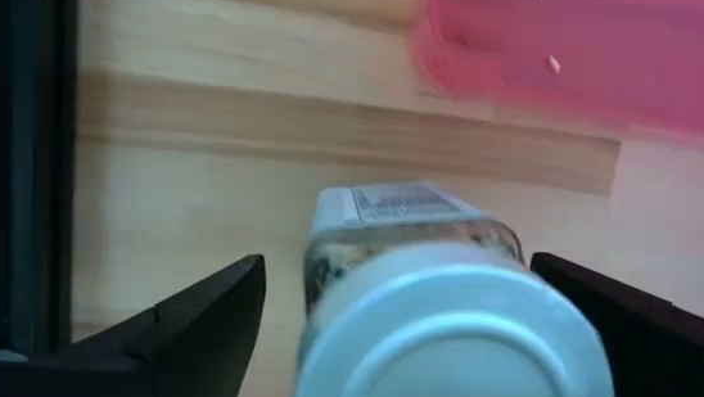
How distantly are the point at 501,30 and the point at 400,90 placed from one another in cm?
4.3

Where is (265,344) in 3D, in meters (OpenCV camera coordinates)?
(-0.034, 0.057, 0.163)

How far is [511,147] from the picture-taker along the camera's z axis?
0.15 meters

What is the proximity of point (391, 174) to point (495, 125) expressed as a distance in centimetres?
4.3

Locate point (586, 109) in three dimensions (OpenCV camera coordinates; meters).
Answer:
(0.089, -0.034, 0.154)

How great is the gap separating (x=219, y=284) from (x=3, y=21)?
0.362ft

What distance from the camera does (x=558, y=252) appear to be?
0.533 ft

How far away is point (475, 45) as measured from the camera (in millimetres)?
149

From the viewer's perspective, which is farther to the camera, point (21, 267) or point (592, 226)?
point (592, 226)

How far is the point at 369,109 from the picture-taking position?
150mm

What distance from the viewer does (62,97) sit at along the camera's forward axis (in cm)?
13.4

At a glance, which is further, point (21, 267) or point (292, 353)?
point (292, 353)

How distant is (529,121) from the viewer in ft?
0.51

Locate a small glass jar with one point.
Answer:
[446,335]

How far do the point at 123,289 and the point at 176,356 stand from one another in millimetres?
108

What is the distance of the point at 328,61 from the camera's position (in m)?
0.15

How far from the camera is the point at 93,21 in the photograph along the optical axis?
141 millimetres

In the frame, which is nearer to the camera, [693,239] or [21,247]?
[21,247]
